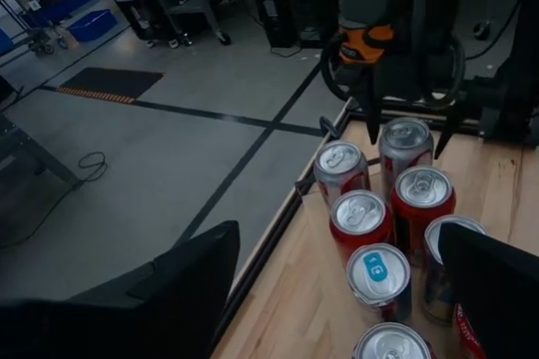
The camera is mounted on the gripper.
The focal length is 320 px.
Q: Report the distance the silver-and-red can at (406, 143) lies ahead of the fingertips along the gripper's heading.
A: 26.6 cm
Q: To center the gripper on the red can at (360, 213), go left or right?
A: right
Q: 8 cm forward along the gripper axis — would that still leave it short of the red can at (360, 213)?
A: yep
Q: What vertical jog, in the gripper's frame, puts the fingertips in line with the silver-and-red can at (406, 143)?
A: 2.8 cm down
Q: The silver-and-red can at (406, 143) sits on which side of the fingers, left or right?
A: right
